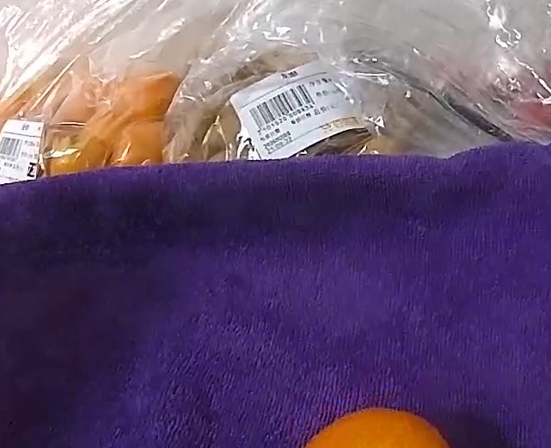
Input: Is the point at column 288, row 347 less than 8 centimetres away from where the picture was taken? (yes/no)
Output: No.
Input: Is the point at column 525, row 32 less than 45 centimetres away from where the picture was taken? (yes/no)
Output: Yes.
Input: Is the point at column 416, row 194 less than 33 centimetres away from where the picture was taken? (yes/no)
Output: Yes.
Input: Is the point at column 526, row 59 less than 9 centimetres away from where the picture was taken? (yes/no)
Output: No.
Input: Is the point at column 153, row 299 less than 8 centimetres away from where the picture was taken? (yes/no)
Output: No.
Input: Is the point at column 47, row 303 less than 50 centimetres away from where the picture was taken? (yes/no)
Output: Yes.
